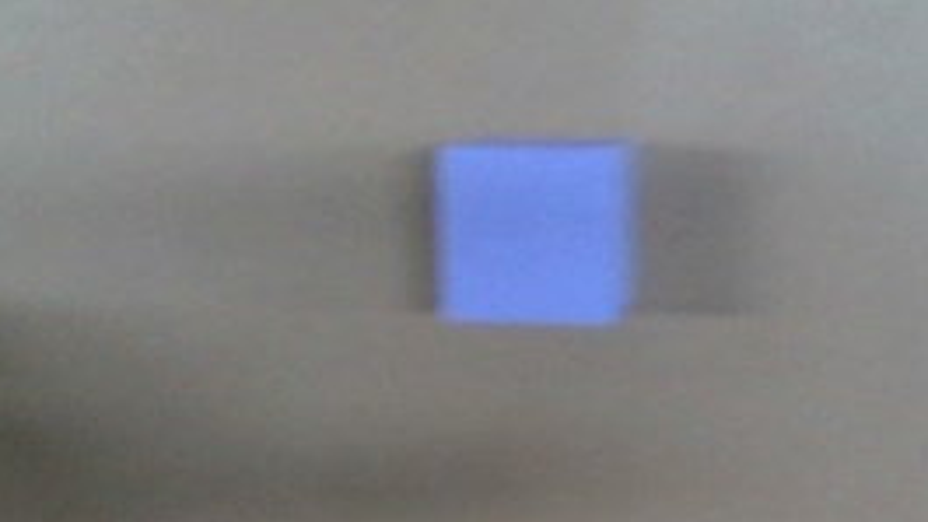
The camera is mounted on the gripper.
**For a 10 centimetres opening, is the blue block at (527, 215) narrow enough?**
Yes

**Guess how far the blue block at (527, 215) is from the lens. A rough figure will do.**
The camera is 45 centimetres from the blue block at (527, 215).

